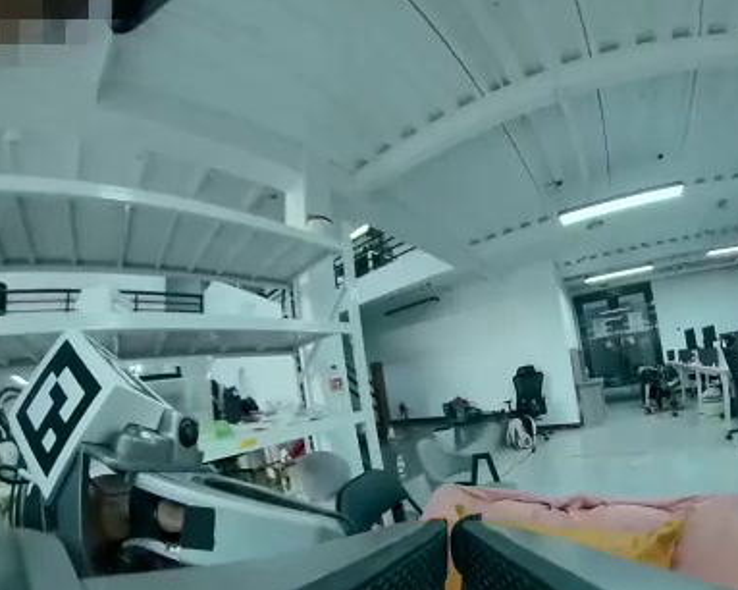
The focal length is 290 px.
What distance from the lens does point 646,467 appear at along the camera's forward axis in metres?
1.533

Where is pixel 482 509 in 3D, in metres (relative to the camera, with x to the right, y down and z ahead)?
(0.215, 0.439, 0.458)

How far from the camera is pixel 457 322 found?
4915mm

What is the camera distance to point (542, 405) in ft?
11.233

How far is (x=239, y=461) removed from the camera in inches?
132.69

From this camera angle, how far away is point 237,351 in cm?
156.0

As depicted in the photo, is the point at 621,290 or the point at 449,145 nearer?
the point at 449,145

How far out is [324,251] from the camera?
1585mm

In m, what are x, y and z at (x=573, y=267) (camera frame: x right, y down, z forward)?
(3.492, -0.681, 4.397)

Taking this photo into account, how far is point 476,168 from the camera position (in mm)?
2538

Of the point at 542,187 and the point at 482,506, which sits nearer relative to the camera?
the point at 482,506

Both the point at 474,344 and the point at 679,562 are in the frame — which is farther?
the point at 474,344

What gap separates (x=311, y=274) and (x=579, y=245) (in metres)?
4.093

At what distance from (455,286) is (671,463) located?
4174 mm

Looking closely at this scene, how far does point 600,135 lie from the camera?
190.9cm

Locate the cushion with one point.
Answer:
(623, 536)

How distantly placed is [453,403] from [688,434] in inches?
141.71

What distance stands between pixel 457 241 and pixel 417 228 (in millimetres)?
844
